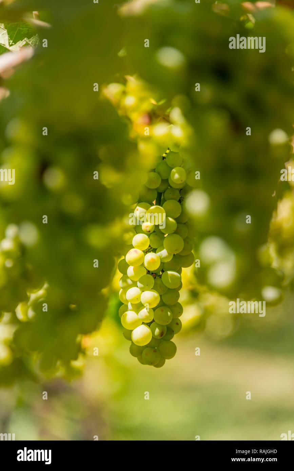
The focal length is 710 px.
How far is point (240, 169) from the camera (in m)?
0.389
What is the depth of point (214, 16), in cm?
39.1
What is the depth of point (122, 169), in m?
0.389
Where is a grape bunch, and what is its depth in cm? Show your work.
Pixel: (155, 263)
Opposite edges: (146, 363), (169, 148)
Apparent size = √((169 - 146)² + (363 - 148)²) = 216 px
Actual size ≈ 16.0 cm
Depth = focal length · actual size / apparent size = 710 · 16.0 / 216 = 52.6 cm
